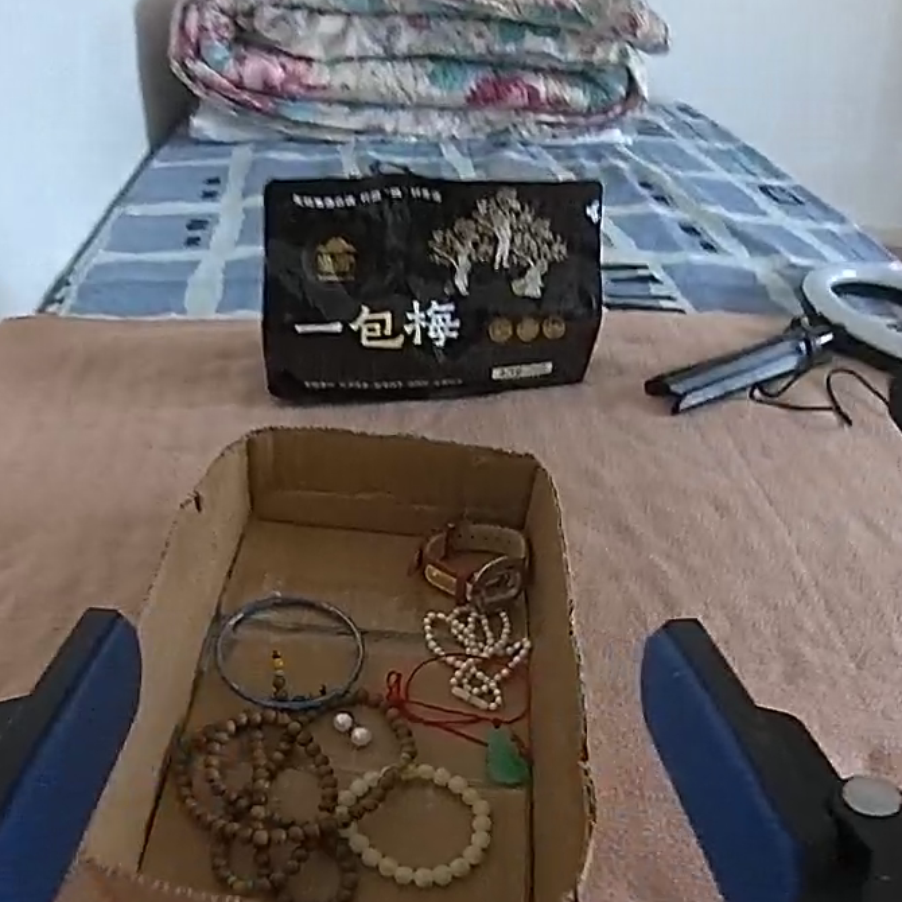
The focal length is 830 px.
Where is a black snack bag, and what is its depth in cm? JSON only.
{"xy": [434, 307], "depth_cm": 54.9}
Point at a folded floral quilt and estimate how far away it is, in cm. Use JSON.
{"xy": [413, 31], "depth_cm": 110.5}
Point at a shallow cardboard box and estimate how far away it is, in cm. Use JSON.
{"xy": [166, 582], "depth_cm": 34.8}
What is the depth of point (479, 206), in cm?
53.0
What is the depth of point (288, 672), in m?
0.368
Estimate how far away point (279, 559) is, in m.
0.431
